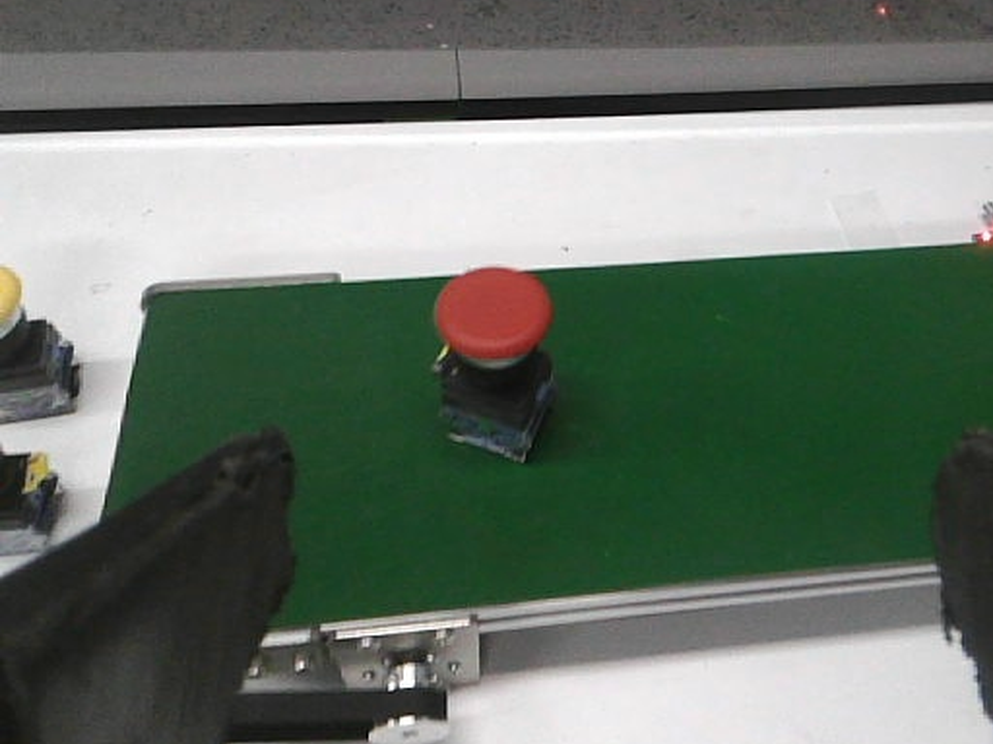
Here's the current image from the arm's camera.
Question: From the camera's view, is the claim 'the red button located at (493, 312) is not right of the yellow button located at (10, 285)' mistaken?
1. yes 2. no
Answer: 1. yes

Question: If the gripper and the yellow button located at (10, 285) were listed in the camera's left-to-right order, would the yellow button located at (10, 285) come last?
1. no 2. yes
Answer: 1. no

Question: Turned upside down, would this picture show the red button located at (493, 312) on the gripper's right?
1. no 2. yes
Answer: 2. yes

